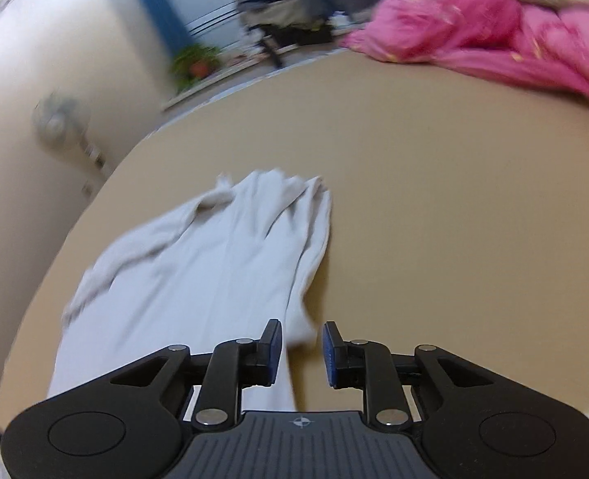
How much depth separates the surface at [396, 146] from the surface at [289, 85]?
55.2cm.

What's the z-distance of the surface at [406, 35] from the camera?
75.0cm.

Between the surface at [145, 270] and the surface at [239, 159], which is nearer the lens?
The surface at [145, 270].

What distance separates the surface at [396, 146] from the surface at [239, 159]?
35.9cm.

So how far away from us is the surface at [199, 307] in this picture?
37.4cm.

